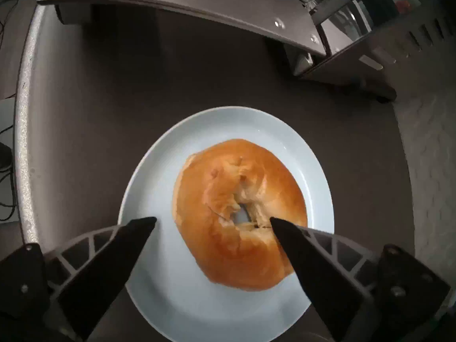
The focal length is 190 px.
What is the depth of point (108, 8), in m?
0.136
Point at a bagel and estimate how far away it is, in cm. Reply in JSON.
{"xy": [243, 256], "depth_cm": 10.7}
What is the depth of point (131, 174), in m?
0.129
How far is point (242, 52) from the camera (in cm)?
18.4
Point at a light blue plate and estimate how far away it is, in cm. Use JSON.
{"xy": [204, 316], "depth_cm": 12.8}
